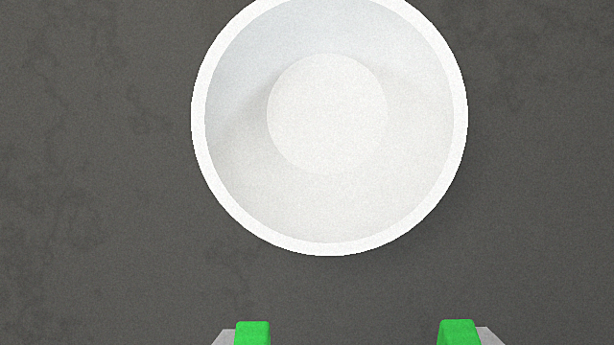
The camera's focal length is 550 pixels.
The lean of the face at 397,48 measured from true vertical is 21 deg.
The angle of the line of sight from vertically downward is 9 deg.
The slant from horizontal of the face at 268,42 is 69 deg.
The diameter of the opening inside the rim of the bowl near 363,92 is 88mm.
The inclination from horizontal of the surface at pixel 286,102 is 0 deg.
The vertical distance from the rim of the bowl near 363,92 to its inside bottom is 48mm.
